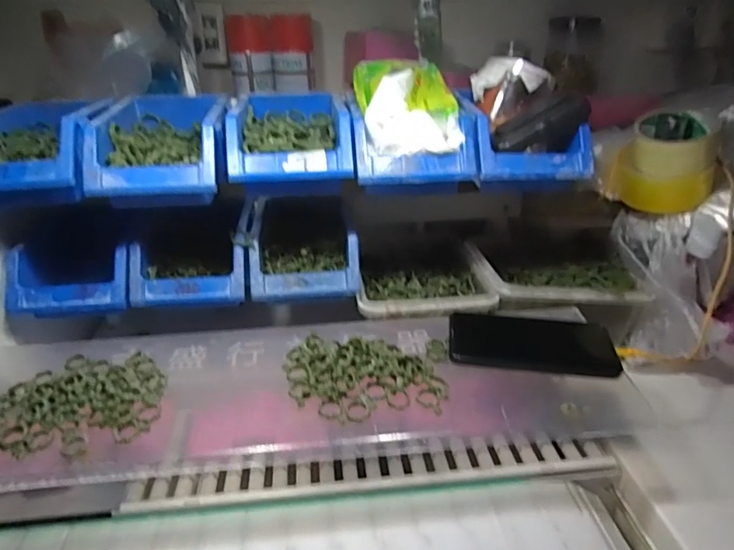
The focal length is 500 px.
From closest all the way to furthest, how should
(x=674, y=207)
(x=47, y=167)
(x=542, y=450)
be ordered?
(x=47, y=167), (x=542, y=450), (x=674, y=207)

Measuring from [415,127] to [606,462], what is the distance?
1.295 ft

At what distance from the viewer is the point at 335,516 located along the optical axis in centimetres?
44.8

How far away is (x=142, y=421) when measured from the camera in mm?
423

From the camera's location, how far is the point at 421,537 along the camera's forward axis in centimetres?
42.9

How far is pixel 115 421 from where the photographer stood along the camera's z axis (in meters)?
0.419

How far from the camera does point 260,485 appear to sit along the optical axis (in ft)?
1.612

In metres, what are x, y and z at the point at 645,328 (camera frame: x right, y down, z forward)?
(0.344, 0.067, 0.614)

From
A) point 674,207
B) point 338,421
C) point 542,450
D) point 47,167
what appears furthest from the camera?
point 674,207

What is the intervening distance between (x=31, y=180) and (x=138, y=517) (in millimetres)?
331

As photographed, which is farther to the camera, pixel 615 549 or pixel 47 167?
pixel 47 167

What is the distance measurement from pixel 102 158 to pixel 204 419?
27.8 centimetres

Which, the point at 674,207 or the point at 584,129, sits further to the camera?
the point at 674,207

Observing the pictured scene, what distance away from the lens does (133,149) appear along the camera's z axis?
50.7cm

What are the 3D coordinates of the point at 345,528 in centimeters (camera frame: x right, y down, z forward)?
(-1.9, 22.4, 43.8)

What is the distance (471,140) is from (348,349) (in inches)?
9.69

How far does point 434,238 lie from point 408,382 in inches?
11.85

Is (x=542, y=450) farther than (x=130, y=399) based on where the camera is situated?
Yes

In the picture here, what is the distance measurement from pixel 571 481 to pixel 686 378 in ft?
0.832

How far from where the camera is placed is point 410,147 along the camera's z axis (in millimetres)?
506

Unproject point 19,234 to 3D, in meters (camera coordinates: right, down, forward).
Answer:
(-0.389, -0.046, 0.557)

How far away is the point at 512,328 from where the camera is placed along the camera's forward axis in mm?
742

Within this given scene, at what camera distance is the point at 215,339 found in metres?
0.524
